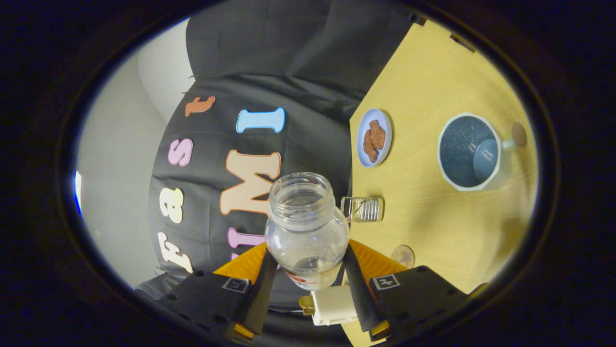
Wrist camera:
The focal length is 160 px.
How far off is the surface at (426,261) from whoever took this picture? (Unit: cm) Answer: 19 centimeters
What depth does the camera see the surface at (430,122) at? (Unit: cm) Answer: 23 centimeters
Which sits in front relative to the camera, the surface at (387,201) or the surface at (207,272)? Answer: the surface at (207,272)
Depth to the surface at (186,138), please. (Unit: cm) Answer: 73 centimeters
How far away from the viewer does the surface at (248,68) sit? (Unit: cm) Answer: 75 centimeters
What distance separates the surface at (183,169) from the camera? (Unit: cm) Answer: 69 centimeters
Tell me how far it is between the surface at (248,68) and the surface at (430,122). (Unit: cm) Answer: 114 centimeters
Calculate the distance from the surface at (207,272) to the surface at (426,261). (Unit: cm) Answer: 31 centimeters
